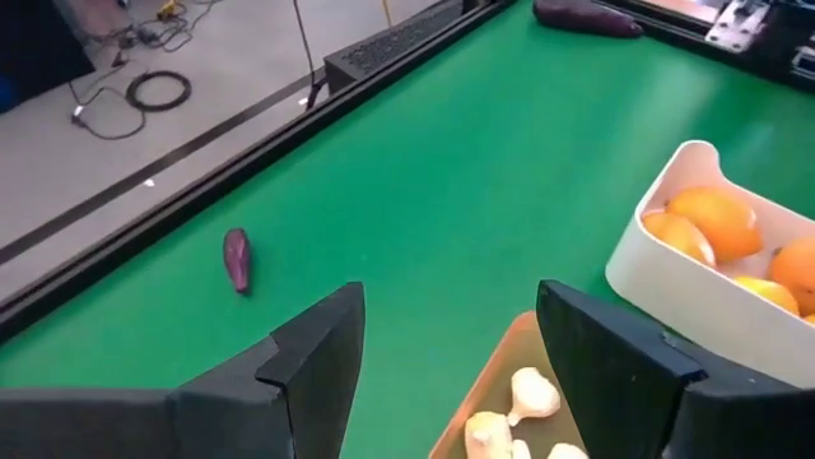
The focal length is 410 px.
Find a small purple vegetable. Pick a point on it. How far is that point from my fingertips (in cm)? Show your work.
Where the fingertips would meet: at (449, 305), depth ~ 11.0 cm
Small purple vegetable: at (236, 241), depth ~ 34.9 cm
Forward = object depth - fingertip depth = 34.9 - 11.0 = 23.9 cm
Right of the fingertips ~ -15.8 cm
Down from the fingertips ~ -1.2 cm
Total distance = sqrt(forward**2 + right**2 + down**2) = sqrt(23.9**2 + (-15.8)**2 + (-1.2)**2) = 28.7 cm
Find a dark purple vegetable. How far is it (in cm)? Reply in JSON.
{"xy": [618, 23], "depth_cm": 60.7}
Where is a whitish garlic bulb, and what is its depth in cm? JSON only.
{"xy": [536, 397], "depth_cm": 27.0}
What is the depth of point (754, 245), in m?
0.339
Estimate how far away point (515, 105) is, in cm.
51.0
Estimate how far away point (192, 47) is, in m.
2.157
